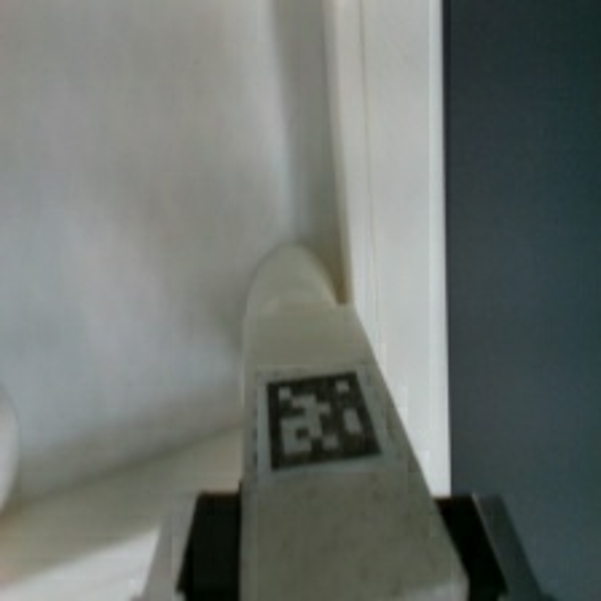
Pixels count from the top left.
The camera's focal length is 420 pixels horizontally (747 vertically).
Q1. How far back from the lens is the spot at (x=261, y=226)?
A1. Close to 14.0 cm.

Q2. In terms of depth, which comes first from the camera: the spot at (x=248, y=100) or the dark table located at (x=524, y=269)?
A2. The spot at (x=248, y=100) is closer.

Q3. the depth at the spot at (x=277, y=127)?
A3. Estimated at 13.4 cm.

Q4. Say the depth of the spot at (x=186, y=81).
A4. About 12.9 cm.

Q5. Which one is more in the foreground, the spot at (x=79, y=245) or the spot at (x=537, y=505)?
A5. The spot at (x=79, y=245) sits closer.

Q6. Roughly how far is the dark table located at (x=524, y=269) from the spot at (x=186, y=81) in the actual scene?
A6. approx 12.4 cm

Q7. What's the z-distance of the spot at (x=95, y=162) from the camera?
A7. It's 13.1 cm away.

